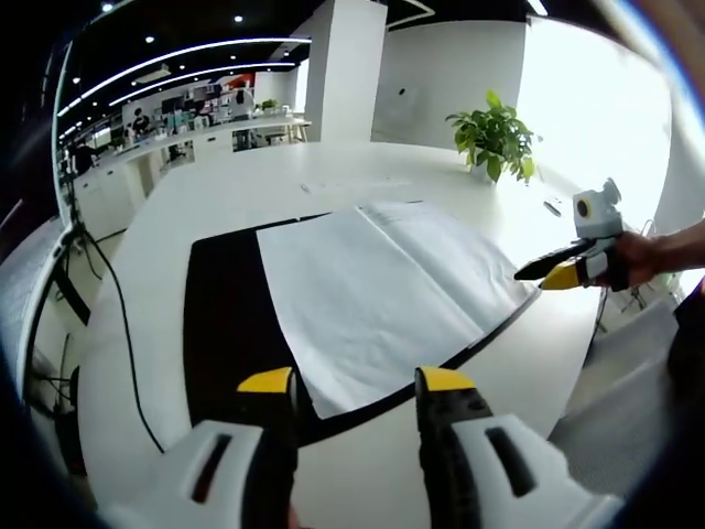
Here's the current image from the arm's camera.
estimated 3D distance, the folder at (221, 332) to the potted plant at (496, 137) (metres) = 0.948
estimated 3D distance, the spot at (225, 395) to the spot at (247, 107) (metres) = 4.790
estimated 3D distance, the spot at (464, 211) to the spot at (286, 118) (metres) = 2.876
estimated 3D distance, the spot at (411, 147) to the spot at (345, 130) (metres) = 1.853
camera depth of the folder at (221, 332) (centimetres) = 20.3
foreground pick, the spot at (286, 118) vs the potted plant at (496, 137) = potted plant at (496, 137)
